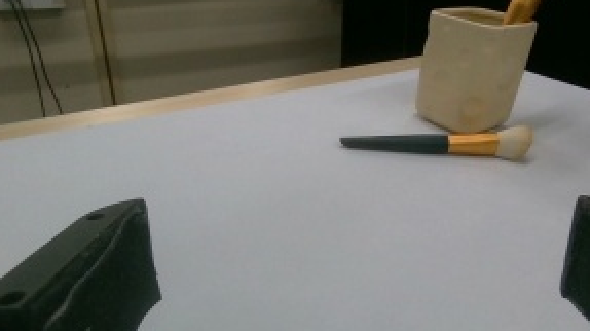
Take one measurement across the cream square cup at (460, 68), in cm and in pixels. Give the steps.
True size ≈ 9.5 cm
Opposite edges: (421, 60), (518, 80)
Size in the image = √((518 - 421)² + (80 - 60)²) = 99 px
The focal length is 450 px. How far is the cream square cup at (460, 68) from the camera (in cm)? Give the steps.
Depth = focal length × true size / size in the image = 450 × 9.5 / 99 = 43.2 cm
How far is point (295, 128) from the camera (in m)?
0.44
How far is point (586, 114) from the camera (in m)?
0.53
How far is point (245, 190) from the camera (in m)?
0.34
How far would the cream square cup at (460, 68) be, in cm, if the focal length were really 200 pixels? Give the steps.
Depth = focal length × true size / size in the image = 200 × 9.5 / 99 = 19.2 cm
